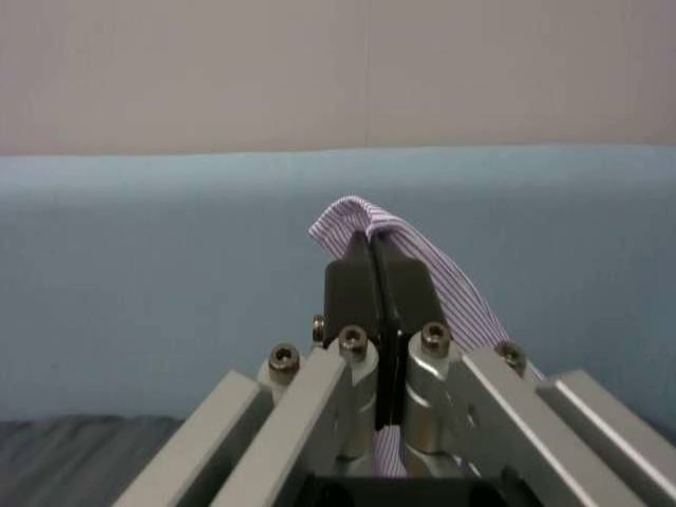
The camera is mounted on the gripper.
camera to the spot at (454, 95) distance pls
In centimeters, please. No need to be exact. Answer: ~59 cm
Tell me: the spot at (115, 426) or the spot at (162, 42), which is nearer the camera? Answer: the spot at (162, 42)
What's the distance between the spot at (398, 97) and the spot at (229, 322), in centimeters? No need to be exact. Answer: ~42 cm
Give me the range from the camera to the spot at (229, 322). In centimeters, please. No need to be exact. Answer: ~61 cm
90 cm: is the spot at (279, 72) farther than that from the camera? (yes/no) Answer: no
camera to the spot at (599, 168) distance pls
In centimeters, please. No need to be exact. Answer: ~57 cm
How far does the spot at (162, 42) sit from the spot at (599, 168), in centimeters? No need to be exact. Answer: ~74 cm
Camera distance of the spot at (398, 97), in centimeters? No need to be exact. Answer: ~59 cm
